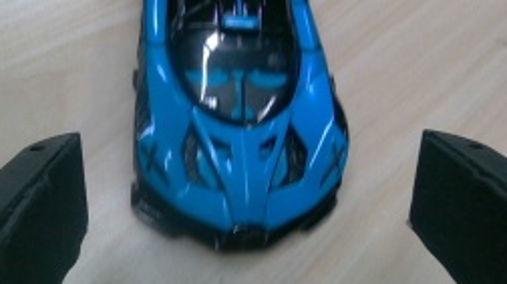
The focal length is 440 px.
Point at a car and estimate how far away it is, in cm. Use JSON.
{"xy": [240, 129], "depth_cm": 13.3}
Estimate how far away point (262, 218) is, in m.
0.13
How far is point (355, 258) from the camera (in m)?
0.14
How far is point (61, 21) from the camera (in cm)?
17.4
